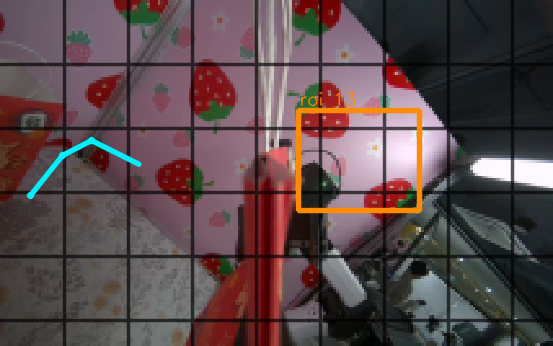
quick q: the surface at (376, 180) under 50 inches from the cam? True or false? True
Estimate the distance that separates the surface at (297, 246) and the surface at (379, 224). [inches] 21.3
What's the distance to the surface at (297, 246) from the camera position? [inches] 10.6
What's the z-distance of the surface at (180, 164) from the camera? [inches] 28.0
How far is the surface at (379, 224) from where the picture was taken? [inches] 26.8
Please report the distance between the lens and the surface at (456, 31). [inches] 69.9
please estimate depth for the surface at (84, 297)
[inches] 16.3
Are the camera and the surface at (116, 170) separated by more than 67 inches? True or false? False
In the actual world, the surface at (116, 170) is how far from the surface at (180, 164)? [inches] 10.4
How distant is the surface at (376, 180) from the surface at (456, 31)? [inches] 85.5
